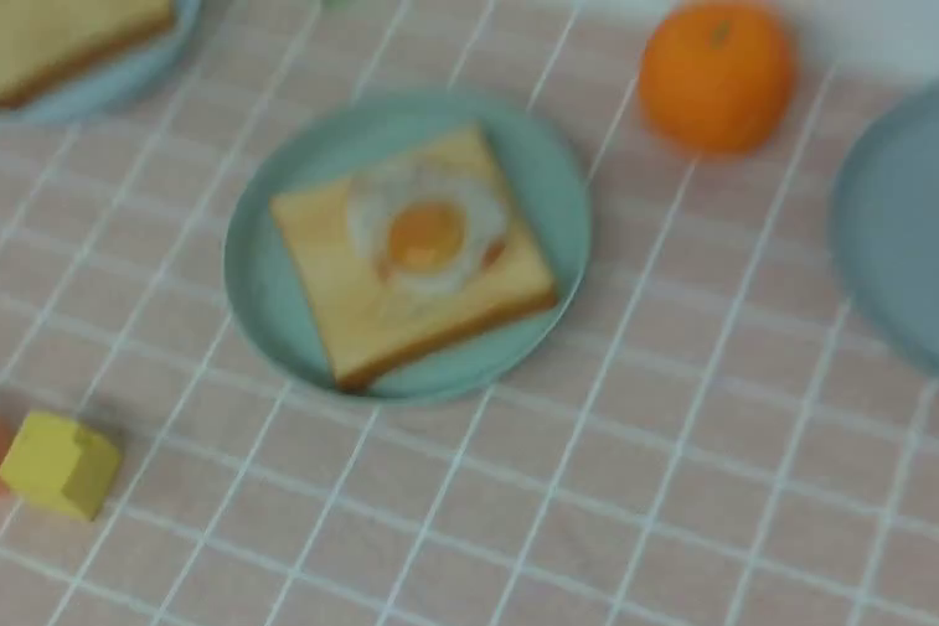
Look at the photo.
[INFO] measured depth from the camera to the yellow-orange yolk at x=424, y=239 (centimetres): 55.6
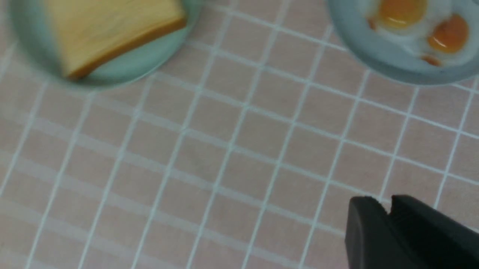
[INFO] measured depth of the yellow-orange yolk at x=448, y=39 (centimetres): 31.5
